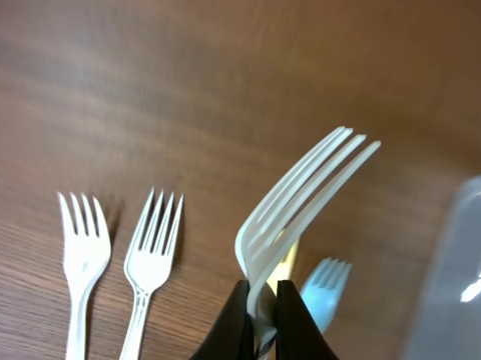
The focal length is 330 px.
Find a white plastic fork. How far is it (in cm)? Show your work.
Position in the image: (152, 245)
Edge pixels: (124, 271), (165, 280)
Size in the image = sqrt((165 - 124)^2 + (280 - 271)^2) = 42 px
Physical size ≈ 2.6 cm
Depth = focal length * physical size / size in the image = 330 * 2.6 / 42 = 20.4 cm
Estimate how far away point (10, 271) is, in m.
0.198
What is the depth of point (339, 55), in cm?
21.5
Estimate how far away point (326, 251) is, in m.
0.223
